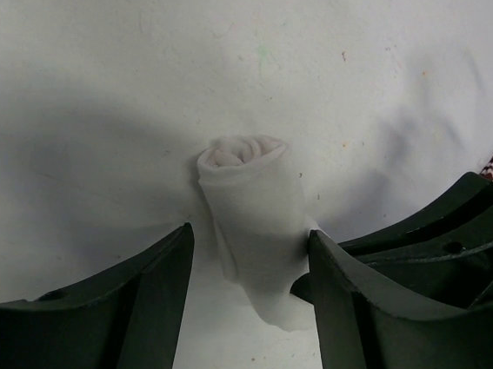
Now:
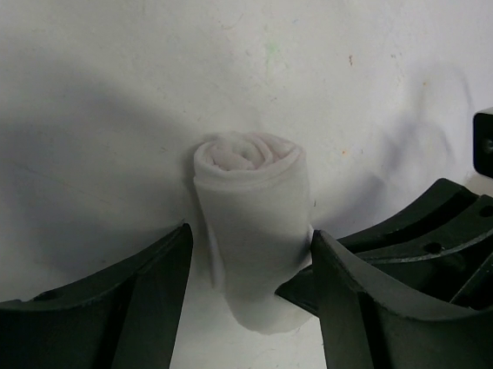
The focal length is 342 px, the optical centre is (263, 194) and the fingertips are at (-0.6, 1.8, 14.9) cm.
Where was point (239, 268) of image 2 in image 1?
[246, 261]
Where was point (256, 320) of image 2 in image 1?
[268, 311]
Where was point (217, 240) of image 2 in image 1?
[222, 233]
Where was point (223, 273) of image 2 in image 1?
[233, 266]
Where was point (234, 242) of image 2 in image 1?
[235, 235]
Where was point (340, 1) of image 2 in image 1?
[328, 1]
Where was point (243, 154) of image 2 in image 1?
[239, 154]
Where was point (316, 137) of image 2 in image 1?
[314, 133]
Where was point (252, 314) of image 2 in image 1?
[262, 303]
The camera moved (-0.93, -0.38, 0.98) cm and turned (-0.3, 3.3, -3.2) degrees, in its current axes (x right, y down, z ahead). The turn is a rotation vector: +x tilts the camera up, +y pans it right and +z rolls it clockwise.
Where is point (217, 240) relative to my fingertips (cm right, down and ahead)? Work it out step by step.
Same point in image 1: (222, 233)
Lens distortion: small
Corrected for the turn = (222, 233) rotated by (0.3, -3.3, 3.2) degrees = (200, 229)
Parallax in x = 200 - 217 = -17 px
Pixels from centre = 200 - 263 = -63 px
Depth = (focal length × move right - pixels from centre × move ahead) / parallax = (342 × (-0.93) - (-63) × 0.98) / (-17) = (-318.06 - (-61.74)) / (-17) = -256.32 / (-17) = 15.1 cm
Right of the camera = (x - centre x) × depth / focal length = (217 - 263) × 15.1 / 342 = -2.0 cm
Down from the camera = (y - centre y) × depth / focal length = (240 - 194) × 15.1 / 342 = 2.0 cm
Offset = (right, down, depth) - fingertips = (-2.0, 2.0, 15.1) - (-0.6, 1.8, 14.9) = (-1.4, 0.2, 0.2) cm
Between the fingers? yes
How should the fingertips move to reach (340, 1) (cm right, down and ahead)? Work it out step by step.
Same point in image 1: (328, 1)
Lens distortion: small
Corrected for the turn = (328, 1) rotated by (0.3, -3.3, 3.2) degrees = (319, 4)
Parallax in x = 319 - 340 = -21 px
Pixels from centre = 319 - 263 = 56 px
Depth = (focal length × move right - pixels from centre × move ahead) / parallax = (342 × (-0.93) - 56 × 0.98) / (-21) = (-318.06 - 54.88) / (-21) = -372.94 / (-21) = 17.8 cm
Right of the camera ≈ 4.0 cm
Down from the camera ≈ -10.2 cm
Offset = (right, down, depth) - fingertips = (4.0, -10.2, 17.8) - (-0.6, 1.8, 14.9) = (4.6, -12.0, 2.9) cm
Between the fingers? no
